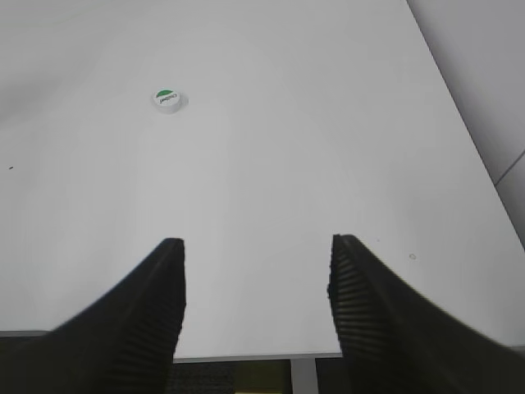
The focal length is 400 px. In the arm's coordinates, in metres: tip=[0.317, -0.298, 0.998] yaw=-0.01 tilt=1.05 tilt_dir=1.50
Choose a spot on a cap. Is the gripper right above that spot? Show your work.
Cap: at (170, 98)
Going straight down, the gripper lands at: (225, 391)
Gap right in the image ≈ -0.077 m
Gap up in the image ≈ 0.304 m
Image right, in the arm's axes = (cos(yaw), sin(yaw)) = (cos(-0.01), sin(-0.01)) = (1.000, -0.010)
Image up, in the arm's axes = (-sin(yaw), cos(yaw)) = (0.010, 1.000)
Move = gap right · image right + gap up · image up = -0.077 · (1.000, -0.010) + 0.304 · (0.010, 1.000) = (-0.074, 0.305) m
New position = tip + move = (0.317, -0.298) + (-0.074, 0.305) = (0.243, 0.007) m
Length of the move = √((-0.074)² + 0.305²) = 0.314 m
Lined up (within 0.02 m)? 0.314 ≥ 0.02, so no
